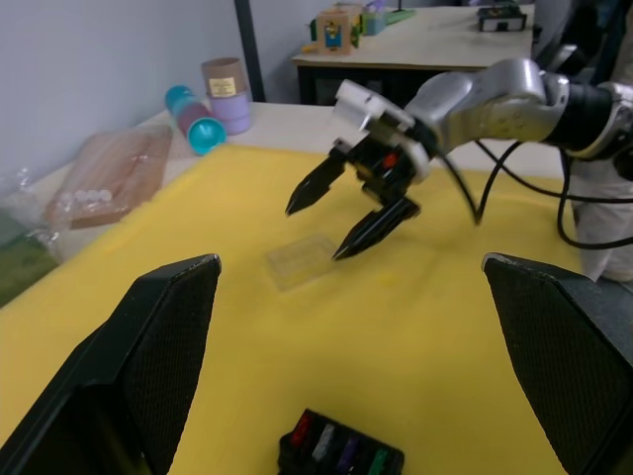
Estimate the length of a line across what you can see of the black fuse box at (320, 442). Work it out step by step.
Real span ≈ 5.9 cm
Opposite edges: (280, 442), (380, 442)
Span in pixels = 380 − 280 = 100 px
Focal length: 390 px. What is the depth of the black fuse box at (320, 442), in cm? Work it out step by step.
Distance from the camera = focal length × real span / span in pixels = 390 × 5.9 / 100 = 23.0 cm
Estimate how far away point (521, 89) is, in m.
0.31
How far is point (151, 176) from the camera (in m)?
0.58
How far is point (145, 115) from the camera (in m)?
0.86
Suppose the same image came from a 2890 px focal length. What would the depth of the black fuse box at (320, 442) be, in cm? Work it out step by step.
Distance from the camera = focal length × real span / span in pixels = 2890 × 5.9 / 100 = 170.5 cm
